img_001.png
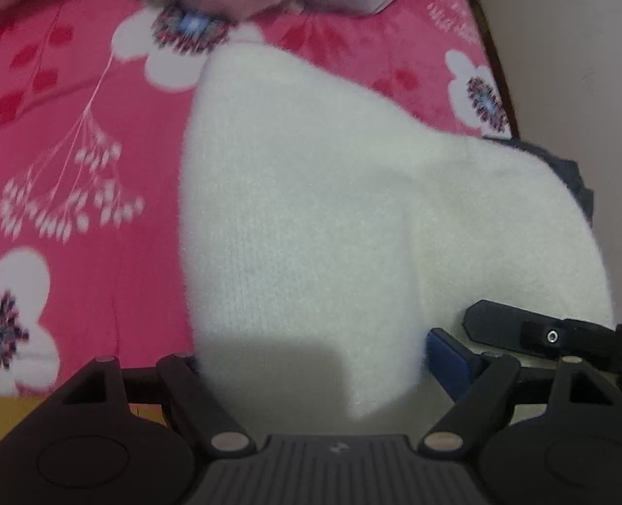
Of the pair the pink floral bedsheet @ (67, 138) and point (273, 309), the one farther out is the pink floral bedsheet @ (67, 138).
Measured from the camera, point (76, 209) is 36 centimeters away.
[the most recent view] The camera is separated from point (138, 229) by 38 centimeters.
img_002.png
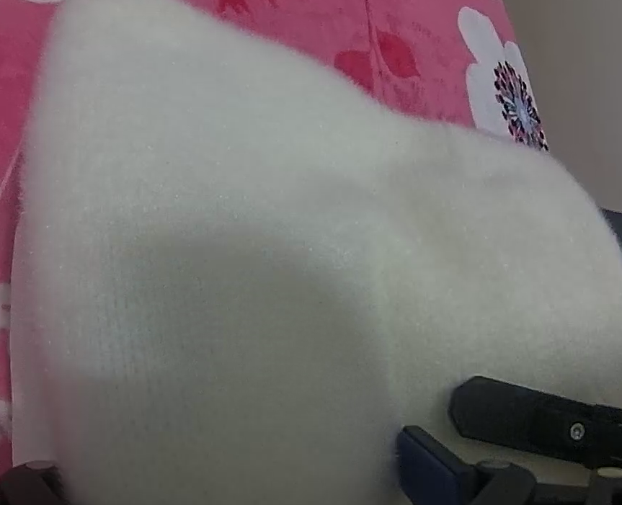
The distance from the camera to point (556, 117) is 120 centimeters.
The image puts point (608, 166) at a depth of 108 centimeters.
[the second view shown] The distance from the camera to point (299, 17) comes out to 39 centimeters.
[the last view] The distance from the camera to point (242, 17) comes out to 36 centimeters.
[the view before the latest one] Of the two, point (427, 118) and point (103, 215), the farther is point (427, 118).
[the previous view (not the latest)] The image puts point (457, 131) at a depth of 58 centimeters.
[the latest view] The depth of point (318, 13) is 40 centimeters.
